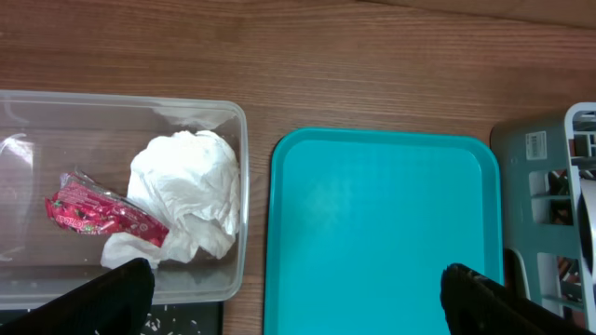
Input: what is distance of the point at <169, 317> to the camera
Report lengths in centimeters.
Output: 34.3 centimeters
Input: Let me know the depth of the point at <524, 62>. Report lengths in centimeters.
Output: 45.7 centimeters
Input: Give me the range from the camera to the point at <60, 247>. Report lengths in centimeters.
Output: 34.3 centimeters
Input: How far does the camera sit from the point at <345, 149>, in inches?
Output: 15.7 inches
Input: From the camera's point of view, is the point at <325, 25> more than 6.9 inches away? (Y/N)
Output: Y
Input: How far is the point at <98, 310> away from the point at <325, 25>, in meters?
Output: 0.429 meters
